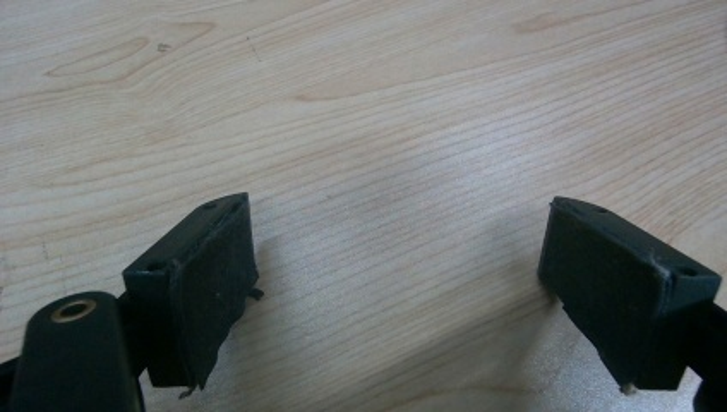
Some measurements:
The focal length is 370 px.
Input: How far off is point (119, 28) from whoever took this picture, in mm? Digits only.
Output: 194
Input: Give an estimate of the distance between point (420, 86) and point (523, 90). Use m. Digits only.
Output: 0.044
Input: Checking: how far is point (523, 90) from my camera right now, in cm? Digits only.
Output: 15.9
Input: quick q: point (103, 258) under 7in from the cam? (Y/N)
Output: Y
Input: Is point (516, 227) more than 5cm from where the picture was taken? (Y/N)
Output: Y
